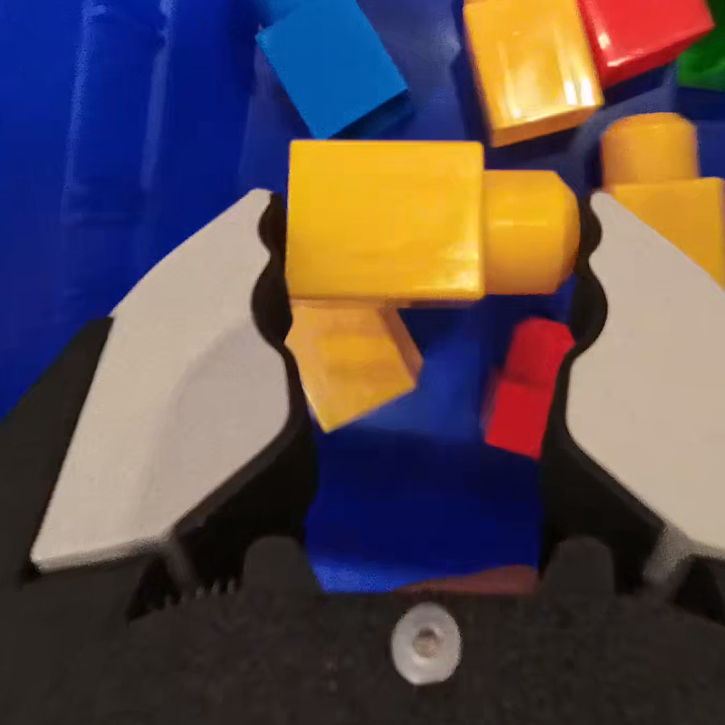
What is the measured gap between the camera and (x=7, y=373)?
0.136 m

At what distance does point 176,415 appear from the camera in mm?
80

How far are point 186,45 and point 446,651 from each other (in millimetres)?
162

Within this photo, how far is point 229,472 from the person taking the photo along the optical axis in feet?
0.240

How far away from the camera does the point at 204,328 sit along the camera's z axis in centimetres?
9.1

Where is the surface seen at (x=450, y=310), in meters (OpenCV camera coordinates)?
(0.032, -0.020, 0.201)

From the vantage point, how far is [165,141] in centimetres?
15.9

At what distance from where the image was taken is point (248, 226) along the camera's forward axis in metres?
0.110

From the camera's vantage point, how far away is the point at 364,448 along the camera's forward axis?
0.719 feet

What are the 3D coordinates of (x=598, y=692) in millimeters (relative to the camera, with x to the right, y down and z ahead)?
(19, 25, 51)

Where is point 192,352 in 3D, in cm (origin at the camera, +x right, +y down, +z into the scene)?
(-2.3, -0.3, 8.8)

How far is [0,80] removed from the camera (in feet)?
0.368

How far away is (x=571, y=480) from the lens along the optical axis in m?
0.073
